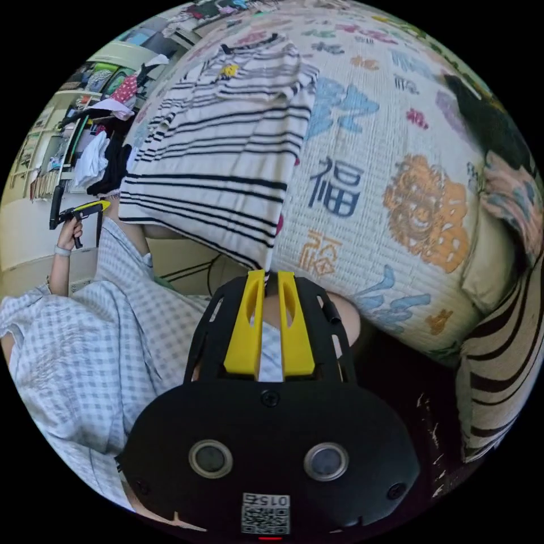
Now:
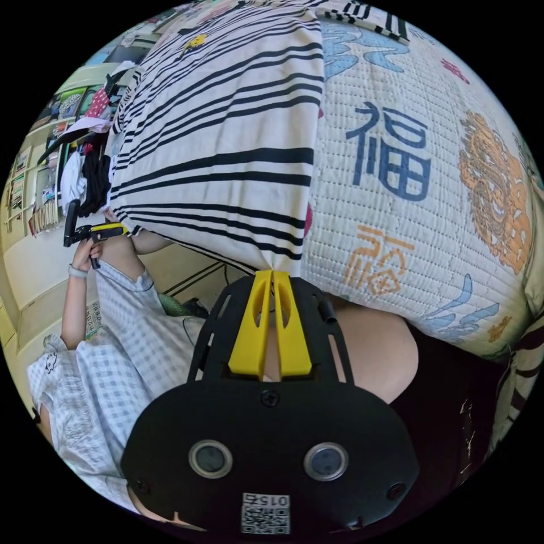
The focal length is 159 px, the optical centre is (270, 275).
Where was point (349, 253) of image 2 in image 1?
[302, 246]
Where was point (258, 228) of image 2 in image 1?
[249, 226]
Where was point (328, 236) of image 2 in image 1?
[291, 235]
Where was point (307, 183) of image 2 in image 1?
[281, 203]
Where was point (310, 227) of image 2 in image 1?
[281, 229]
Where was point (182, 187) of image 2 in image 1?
[201, 191]
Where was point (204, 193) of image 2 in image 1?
[217, 199]
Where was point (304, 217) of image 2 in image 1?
[277, 222]
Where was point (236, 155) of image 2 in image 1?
[243, 179]
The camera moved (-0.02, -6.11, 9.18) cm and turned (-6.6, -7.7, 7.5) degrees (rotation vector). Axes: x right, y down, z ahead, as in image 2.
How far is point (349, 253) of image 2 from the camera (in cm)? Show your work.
Same point in image 1: (302, 246)
Lens distortion: too large to triangulate
Depth ≈ 13.7 cm
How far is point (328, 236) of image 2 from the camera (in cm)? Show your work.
Same point in image 1: (291, 235)
Lens distortion: small
With the camera's turn undone = (291, 235) rotated by (6.6, 7.7, -7.5) degrees = (307, 210)
Shift in y = 210 − 236 = -26 px
Pixels from centre = 210 − 275 = -65 px
Depth = (focal length × move down − pixels from centre × move ahead) ÷ shift = (159 × (-6.11) − (-65) × 9.18) ÷ (-26) = (-971.49 − (-596.7)) ÷ (-26) = -374.79 ÷ (-26) = 14.4 cm
